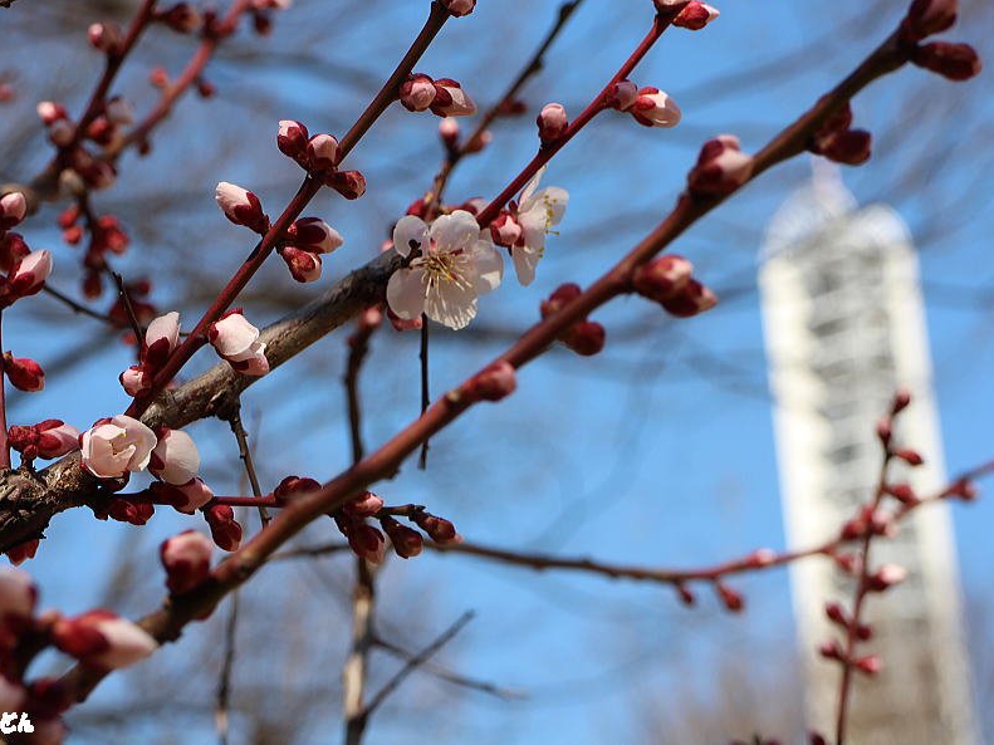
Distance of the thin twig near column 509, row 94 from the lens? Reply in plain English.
Around 42.9 centimeters.
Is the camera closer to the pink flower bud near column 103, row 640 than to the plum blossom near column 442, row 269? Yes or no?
yes
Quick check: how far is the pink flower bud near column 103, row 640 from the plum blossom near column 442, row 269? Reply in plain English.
Close to 11.3 centimeters.
